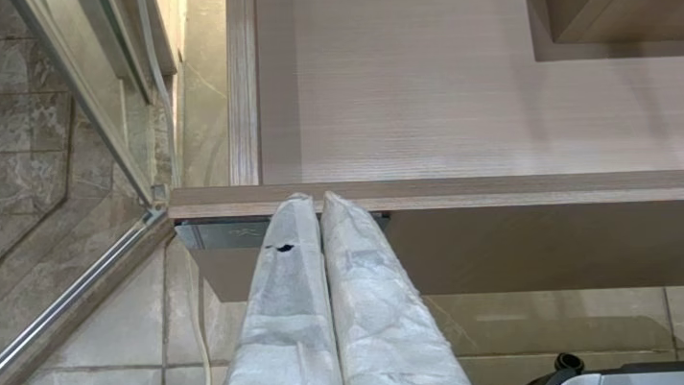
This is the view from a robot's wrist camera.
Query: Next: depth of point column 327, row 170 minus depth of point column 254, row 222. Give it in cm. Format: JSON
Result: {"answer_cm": 22.5}
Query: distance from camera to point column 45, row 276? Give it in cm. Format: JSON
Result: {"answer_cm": 67.6}
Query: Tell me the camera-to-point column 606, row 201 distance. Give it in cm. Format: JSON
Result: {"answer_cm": 30.4}
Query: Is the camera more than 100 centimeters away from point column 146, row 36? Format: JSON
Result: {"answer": false}
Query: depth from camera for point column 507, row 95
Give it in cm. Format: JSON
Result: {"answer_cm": 54.2}
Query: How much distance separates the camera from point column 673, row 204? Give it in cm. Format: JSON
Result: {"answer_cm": 31.5}
